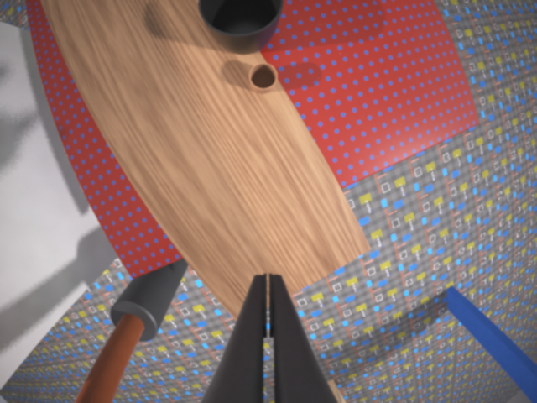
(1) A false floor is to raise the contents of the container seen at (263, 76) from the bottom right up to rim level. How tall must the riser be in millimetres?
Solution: 32
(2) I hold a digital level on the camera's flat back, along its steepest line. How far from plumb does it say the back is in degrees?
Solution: 75
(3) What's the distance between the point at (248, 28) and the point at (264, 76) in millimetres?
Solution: 72
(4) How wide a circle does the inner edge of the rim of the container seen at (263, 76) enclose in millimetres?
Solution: 30
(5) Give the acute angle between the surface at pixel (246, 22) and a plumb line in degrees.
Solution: 90
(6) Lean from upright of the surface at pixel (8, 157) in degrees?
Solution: 0
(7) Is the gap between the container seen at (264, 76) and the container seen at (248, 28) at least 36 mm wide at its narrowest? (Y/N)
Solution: N.
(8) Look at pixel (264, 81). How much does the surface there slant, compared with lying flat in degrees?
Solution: 0
